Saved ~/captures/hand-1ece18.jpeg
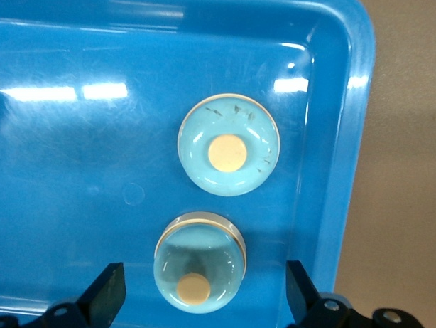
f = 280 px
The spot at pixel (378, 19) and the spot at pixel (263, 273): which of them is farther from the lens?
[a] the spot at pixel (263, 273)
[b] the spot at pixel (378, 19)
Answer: [a]
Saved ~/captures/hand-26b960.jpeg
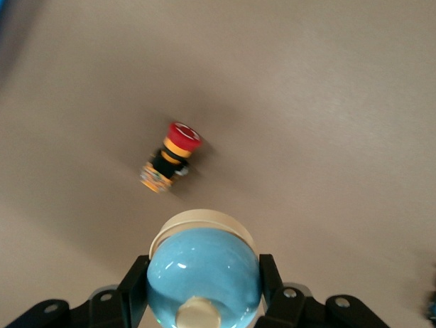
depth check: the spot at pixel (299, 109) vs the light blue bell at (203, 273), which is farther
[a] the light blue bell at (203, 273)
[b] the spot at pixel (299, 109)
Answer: [b]
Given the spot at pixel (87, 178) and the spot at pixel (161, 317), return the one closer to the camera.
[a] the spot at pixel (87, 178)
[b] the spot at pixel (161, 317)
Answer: [b]
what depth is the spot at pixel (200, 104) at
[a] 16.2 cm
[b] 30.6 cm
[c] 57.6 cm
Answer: [b]
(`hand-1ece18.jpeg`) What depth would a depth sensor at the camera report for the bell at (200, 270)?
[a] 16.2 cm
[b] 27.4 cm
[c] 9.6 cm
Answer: [a]
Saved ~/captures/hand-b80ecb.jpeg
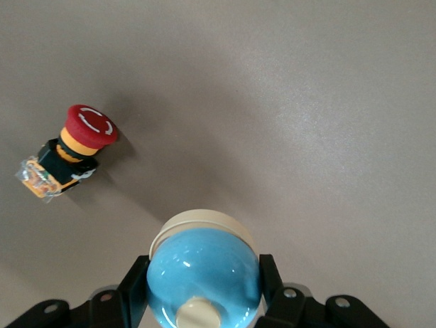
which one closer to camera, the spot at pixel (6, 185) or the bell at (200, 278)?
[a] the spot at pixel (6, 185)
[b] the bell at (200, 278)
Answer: [b]
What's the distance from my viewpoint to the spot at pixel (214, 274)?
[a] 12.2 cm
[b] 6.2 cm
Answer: [a]
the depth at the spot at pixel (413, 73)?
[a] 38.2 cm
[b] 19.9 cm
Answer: [b]
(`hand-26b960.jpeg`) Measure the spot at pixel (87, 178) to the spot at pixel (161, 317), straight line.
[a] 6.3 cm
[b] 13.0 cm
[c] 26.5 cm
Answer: [c]
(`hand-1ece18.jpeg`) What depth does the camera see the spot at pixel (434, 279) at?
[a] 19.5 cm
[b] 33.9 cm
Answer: [a]
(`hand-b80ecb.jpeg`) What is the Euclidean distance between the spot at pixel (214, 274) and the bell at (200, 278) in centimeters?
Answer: 0.6 cm
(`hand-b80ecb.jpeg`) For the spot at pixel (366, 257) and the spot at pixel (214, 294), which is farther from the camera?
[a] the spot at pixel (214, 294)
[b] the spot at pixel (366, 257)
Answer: [b]
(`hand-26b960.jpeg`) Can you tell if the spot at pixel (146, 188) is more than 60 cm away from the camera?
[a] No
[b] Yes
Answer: [a]
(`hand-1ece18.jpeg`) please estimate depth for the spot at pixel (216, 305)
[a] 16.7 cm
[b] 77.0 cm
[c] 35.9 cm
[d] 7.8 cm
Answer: [a]
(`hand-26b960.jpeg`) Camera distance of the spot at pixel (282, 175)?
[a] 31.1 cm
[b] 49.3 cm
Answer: [a]
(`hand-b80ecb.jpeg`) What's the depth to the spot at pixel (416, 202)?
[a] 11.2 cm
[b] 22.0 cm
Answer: [b]
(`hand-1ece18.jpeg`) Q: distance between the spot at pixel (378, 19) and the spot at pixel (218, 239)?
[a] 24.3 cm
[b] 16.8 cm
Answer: [b]
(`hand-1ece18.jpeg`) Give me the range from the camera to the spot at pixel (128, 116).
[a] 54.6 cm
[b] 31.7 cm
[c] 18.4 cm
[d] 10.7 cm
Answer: [c]
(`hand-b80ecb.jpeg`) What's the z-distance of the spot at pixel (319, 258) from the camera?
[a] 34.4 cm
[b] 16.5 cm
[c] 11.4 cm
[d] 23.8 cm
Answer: [d]
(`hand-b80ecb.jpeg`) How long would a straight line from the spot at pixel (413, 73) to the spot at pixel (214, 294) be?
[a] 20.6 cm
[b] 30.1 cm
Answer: [a]
